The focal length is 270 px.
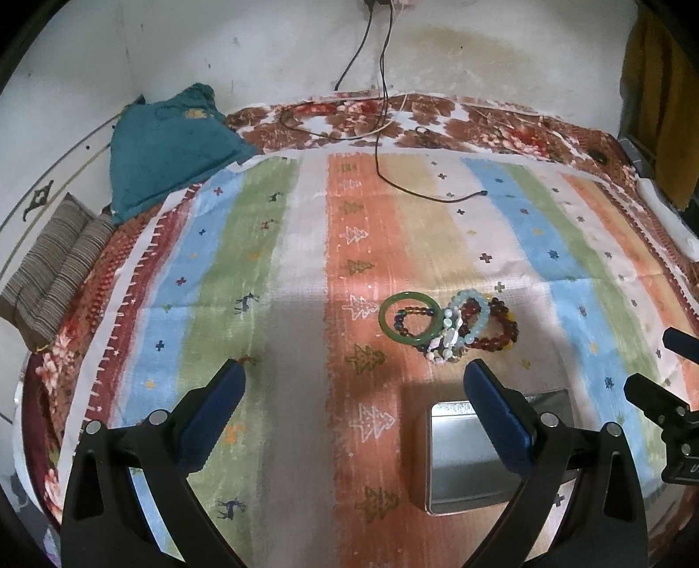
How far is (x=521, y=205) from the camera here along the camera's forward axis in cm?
44.8

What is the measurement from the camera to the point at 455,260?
0.364m

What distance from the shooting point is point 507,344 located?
0.914 ft

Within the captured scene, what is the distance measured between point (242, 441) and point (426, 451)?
0.577 ft

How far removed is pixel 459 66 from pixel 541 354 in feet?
3.045

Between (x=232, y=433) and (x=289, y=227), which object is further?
(x=289, y=227)

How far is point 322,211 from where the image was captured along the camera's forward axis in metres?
0.438

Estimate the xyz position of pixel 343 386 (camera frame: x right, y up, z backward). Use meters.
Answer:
(-0.006, -0.102, -0.257)

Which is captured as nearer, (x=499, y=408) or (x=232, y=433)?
(x=499, y=408)

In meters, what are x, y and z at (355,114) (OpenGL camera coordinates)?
(0.015, 0.511, -0.702)

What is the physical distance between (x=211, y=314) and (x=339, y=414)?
20.8 cm

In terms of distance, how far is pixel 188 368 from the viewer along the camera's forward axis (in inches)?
10.75

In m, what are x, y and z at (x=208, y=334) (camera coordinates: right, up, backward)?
(-0.176, -0.062, -0.302)

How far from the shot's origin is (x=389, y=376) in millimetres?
264

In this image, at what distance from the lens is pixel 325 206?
44.7cm

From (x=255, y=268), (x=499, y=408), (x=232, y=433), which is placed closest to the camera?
(x=499, y=408)

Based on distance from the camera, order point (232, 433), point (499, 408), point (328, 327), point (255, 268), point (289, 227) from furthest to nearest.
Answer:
point (289, 227)
point (255, 268)
point (328, 327)
point (232, 433)
point (499, 408)

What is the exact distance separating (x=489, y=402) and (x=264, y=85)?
1033mm

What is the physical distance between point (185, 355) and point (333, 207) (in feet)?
1.059

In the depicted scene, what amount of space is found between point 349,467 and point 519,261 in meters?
0.363

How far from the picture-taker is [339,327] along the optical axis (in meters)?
0.303

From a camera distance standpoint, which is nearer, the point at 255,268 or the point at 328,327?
the point at 328,327

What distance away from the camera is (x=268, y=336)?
29.8 cm
